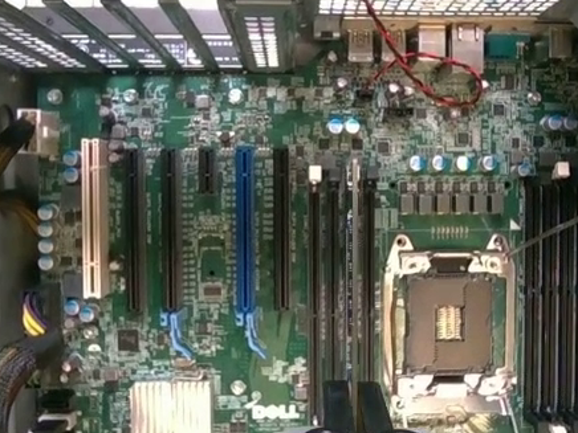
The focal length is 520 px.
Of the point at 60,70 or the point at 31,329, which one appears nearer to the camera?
the point at 31,329

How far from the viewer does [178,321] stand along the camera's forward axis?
11.35 inches

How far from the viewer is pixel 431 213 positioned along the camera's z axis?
0.291 meters

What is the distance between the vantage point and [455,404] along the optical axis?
0.294 m

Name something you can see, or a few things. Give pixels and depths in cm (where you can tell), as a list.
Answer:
- ram (354, 276)
- motherboard (207, 261): 29.8 cm
- socket (447, 321): 29.6 cm

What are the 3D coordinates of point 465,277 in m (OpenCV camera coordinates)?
(0.101, 0.035, 0.295)

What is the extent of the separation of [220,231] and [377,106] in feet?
0.371

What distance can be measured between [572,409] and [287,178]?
8.34 inches

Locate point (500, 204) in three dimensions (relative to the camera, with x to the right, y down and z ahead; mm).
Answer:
(119, -7, 289)

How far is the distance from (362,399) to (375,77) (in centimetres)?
18.0

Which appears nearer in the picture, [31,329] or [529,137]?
[31,329]

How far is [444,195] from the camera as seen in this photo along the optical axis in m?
0.289

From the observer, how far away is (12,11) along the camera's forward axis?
7.55 inches

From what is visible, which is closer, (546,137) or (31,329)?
(31,329)

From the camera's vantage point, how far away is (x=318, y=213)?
0.293m

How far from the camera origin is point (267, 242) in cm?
29.6

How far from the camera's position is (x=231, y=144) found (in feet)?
0.965

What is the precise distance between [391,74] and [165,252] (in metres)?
0.161
